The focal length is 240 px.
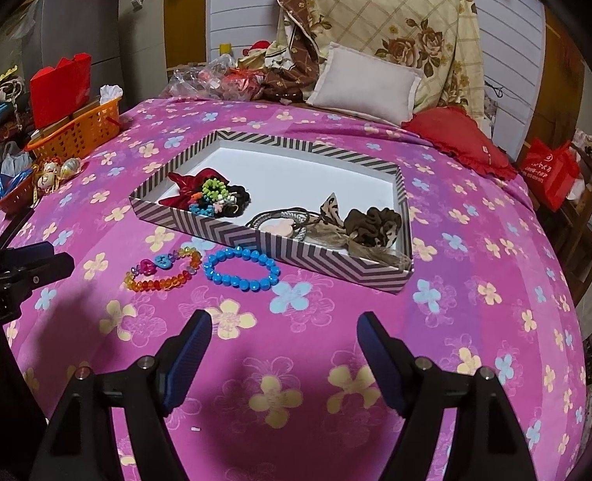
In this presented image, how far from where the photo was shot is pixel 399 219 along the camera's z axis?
0.846 feet

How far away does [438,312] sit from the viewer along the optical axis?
20.7cm

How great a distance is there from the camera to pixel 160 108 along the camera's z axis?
25.40 inches

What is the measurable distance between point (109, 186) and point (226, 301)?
0.331 meters

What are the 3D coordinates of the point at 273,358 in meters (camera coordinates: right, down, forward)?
(-0.016, 0.091, 0.168)

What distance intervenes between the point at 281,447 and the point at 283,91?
1003 mm

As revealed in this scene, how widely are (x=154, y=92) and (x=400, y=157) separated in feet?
5.463

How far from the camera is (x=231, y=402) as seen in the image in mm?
139

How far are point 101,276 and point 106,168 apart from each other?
312mm

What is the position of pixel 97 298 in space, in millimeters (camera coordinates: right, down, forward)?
(-205, 58, 180)

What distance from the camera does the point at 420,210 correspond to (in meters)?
0.328

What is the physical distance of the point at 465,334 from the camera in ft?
0.614

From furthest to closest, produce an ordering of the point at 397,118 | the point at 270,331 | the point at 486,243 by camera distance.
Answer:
the point at 397,118
the point at 486,243
the point at 270,331

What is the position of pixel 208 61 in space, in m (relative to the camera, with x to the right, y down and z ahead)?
(-0.475, -1.026, 1.012)

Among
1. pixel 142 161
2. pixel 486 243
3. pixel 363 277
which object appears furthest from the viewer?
pixel 142 161

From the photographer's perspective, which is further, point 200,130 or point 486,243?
point 200,130

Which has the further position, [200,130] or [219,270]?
[200,130]

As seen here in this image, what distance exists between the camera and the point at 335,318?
0.648ft

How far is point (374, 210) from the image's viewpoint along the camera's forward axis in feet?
0.749

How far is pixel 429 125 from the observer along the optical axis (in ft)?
2.034

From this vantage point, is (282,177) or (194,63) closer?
(282,177)

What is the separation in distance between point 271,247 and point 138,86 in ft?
6.163

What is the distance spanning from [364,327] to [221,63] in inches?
46.32
